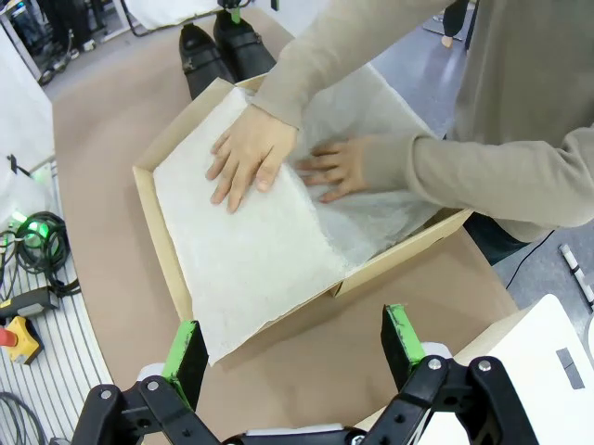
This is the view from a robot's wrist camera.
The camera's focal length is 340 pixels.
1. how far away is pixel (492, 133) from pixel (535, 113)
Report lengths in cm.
10.9
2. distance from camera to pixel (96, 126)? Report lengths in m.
0.605
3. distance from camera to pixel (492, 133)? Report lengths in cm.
45.7
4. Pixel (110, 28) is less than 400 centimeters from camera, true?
Yes.
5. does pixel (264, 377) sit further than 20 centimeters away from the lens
Yes.
